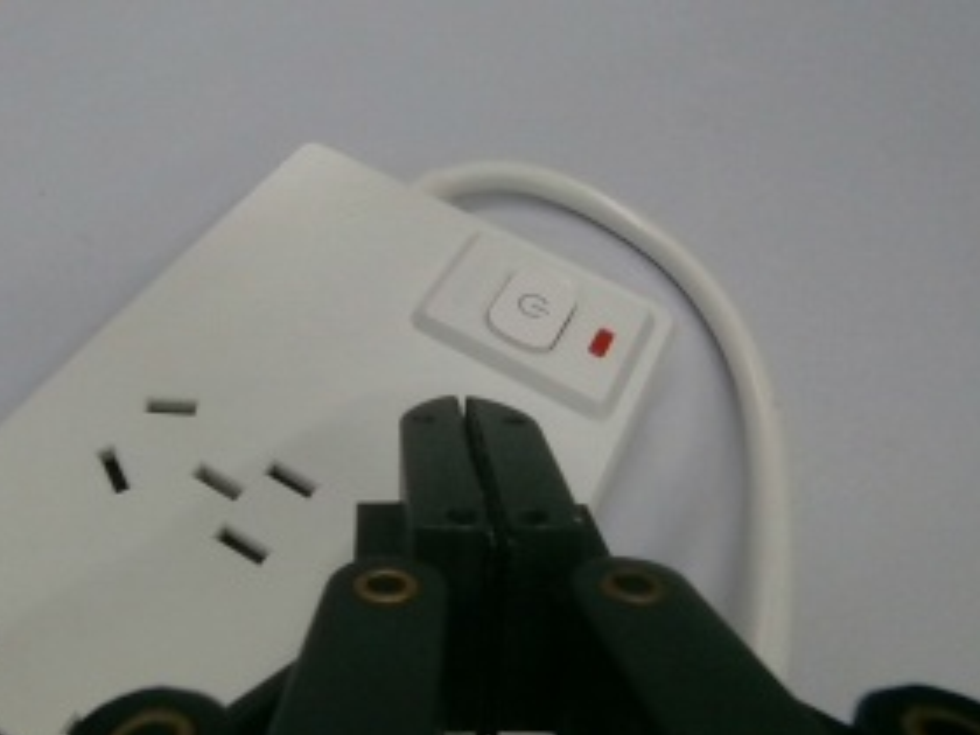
The strip seen at 166,526 is how far from the camera in centimeters? Digits only.

11.0

What gripper opening do I need for the power switch seen at 530,313 in centimeters? Digits only.

1.3

